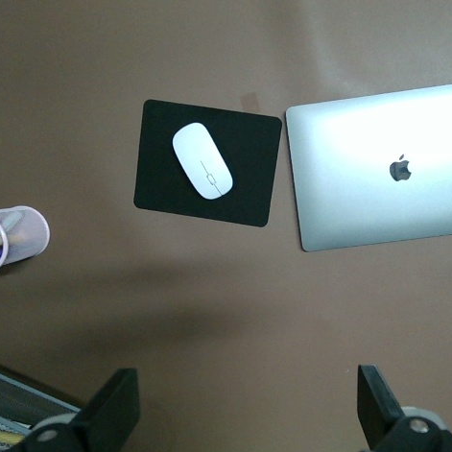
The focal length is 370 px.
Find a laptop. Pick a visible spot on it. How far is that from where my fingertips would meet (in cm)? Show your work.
Where the fingertips would meet: at (250, 375), depth: about 16.4 cm
Laptop: at (406, 165), depth: about 53.1 cm
Ahead = object depth - fingertip depth = 53.1 - 16.4 = 36.7 cm
Right of the fingertips: about 20.0 cm
Down from the fingertips: about -16.1 cm
Total distance = sqrt(ahead^2 + right^2 + down^2) = sqrt(36.7^2 + 20.0^2 + (-16.1)^2) = 44.8 cm
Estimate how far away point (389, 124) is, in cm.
52.5
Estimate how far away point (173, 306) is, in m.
0.59
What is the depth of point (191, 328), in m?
0.59
